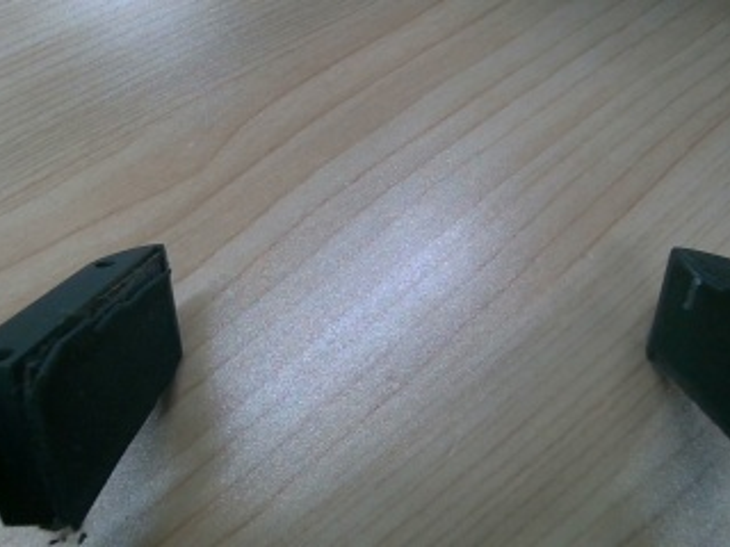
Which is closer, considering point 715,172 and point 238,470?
point 238,470

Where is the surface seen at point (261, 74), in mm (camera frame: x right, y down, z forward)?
(-26, -51, 126)

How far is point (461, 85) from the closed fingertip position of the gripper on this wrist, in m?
0.052

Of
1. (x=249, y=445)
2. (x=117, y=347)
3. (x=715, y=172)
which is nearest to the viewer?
(x=117, y=347)

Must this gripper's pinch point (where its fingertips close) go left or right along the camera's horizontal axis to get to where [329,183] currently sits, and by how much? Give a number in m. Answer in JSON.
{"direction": "left", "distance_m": 0.022}

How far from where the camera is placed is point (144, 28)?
133mm

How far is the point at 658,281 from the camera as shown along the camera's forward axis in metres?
0.103

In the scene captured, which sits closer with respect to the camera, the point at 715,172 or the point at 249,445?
the point at 249,445

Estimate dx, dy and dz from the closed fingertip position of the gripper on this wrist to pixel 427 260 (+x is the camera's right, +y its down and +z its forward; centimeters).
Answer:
(-0.1, -0.5, -0.5)

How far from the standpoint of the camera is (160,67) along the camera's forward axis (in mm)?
127

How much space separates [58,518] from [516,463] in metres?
0.071

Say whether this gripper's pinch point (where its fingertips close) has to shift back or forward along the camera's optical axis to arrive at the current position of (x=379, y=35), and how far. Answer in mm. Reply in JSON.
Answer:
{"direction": "forward", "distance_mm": 20}

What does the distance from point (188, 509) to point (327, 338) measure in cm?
3.9

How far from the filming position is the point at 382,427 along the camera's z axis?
9.3 cm

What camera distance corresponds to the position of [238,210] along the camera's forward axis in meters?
0.111

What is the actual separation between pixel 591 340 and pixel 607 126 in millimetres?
56

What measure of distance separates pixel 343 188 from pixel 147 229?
0.044 meters

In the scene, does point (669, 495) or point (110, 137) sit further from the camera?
point (110, 137)

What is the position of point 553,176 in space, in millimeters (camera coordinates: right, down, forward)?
(44, -23, 114)

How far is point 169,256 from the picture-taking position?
10.6 centimetres

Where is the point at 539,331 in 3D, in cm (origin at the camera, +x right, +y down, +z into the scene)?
(3.6, 1.2, 9.9)

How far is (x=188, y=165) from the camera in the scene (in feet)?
0.380

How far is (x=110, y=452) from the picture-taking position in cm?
7.0

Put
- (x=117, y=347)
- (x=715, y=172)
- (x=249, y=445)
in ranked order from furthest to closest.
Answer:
(x=715, y=172) > (x=249, y=445) > (x=117, y=347)

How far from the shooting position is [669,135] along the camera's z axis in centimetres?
11.8

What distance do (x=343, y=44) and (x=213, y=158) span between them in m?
0.047

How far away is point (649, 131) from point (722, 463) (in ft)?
0.251
